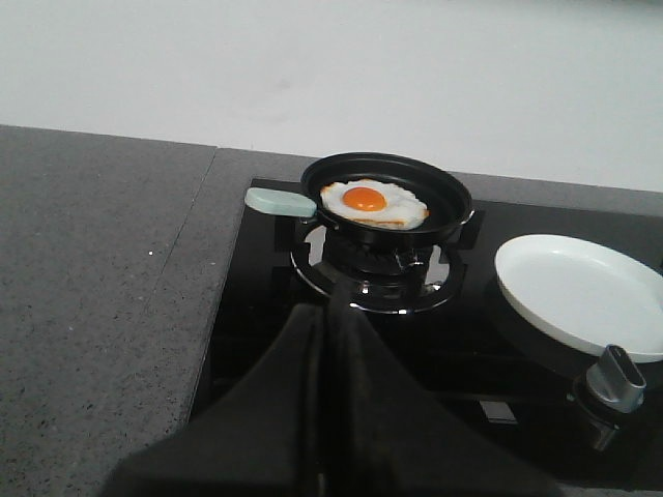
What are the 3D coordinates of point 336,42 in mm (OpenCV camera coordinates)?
(5, -241, 670)

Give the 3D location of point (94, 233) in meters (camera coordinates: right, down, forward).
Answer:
(-0.241, 0.006, 0.522)

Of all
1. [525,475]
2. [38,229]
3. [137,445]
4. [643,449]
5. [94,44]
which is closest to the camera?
[525,475]

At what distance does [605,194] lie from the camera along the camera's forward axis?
757 mm

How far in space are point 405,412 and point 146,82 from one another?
707 millimetres

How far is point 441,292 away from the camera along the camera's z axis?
19.09 inches

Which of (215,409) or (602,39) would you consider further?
(602,39)

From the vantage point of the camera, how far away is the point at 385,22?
0.657 metres

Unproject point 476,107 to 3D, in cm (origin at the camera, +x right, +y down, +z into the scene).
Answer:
(20.3, -17.0, 72.2)

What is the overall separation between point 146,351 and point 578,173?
66.9 cm

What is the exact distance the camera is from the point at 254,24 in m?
0.655

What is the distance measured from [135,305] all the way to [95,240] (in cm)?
11.2

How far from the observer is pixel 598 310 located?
494 mm

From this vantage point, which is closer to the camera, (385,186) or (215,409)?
(215,409)

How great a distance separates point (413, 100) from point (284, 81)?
181 millimetres

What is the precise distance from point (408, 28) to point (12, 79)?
0.524 m

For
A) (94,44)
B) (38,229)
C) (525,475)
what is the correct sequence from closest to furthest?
(525,475)
(38,229)
(94,44)

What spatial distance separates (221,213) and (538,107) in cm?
46.8

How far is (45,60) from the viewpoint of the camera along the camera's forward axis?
2.198 ft

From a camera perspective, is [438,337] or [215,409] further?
[438,337]

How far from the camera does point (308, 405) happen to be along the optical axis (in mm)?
75

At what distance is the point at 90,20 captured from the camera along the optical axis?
646 mm

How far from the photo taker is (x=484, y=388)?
0.399 metres
